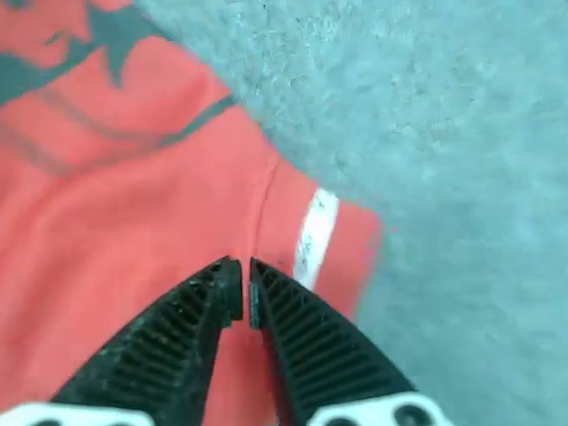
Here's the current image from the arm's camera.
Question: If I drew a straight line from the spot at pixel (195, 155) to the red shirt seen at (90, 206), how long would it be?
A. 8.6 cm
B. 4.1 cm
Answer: B

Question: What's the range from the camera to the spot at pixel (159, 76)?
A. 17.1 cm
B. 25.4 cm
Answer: A

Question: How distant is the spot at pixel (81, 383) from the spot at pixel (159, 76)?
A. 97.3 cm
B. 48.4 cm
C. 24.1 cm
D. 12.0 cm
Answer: D

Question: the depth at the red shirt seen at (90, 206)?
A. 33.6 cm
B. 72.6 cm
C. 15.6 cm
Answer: C

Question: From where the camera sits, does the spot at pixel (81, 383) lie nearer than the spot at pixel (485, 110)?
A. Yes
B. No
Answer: A

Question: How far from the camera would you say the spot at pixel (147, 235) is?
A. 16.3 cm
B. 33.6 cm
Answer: A

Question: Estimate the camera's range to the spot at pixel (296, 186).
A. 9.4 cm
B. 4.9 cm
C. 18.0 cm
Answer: C

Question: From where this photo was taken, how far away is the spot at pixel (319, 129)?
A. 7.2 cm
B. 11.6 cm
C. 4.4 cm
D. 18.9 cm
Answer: D

